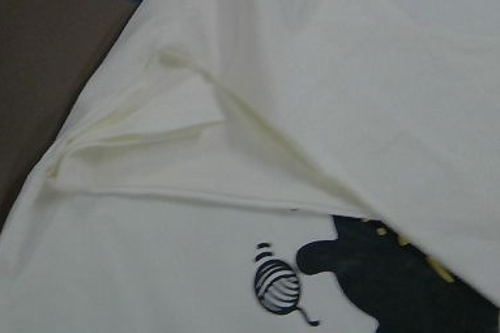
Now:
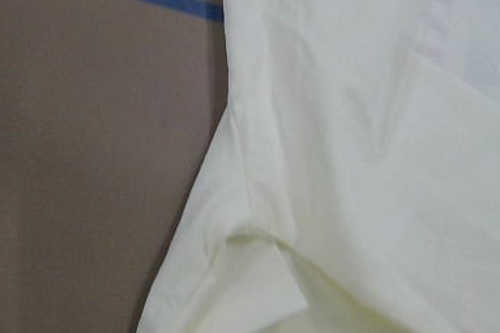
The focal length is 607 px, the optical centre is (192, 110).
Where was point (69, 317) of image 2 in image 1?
out of view
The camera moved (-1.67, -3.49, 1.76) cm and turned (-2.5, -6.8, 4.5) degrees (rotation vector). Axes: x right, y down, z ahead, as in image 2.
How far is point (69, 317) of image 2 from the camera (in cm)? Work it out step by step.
In image 1: out of view, so can't triangulate
Depth by eye: about 29.1 cm
